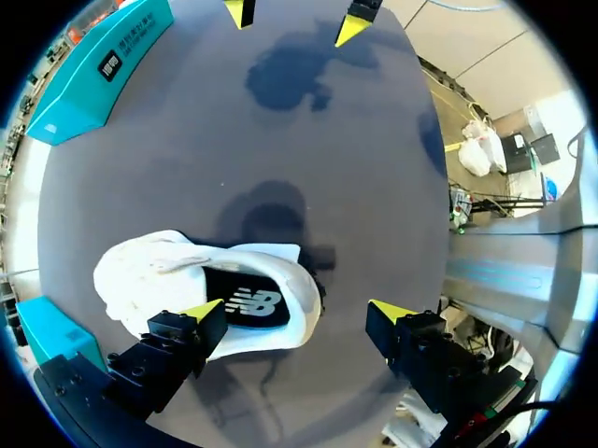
lens-to-spot at pixel (170, 193) distance ... 0.22 m
real distance the spot at pixel (315, 144) to the spot at pixel (332, 387) ... 0.37 m
the spot at pixel (391, 376) depth value ... 0.25 m
camera depth of the spot at pixel (332, 387) ... 0.24 m
closer to viewer the spot at pixel (252, 245) vs the spot at pixel (414, 227) ... The spot at pixel (252, 245)
